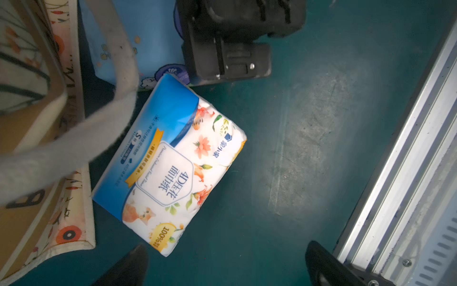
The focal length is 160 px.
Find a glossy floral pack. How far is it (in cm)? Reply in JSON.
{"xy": [181, 145], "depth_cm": 12.5}
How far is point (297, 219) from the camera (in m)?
0.206
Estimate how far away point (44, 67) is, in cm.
8.7
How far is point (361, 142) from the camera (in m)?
0.193
